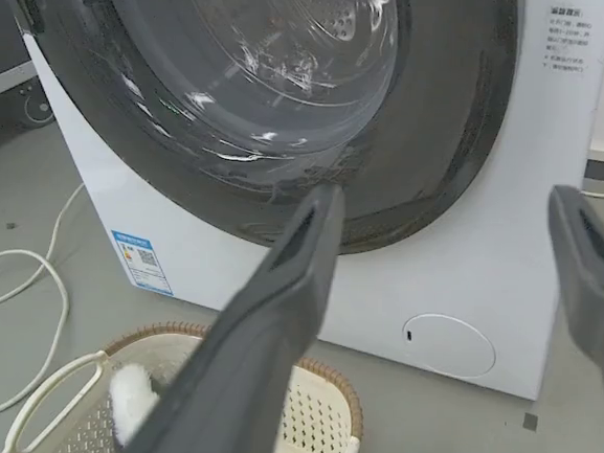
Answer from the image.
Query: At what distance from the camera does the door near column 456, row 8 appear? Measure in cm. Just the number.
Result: 31.7
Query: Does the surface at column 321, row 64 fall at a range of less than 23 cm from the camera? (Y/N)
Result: N.
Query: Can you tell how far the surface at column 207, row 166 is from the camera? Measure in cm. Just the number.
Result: 55.5
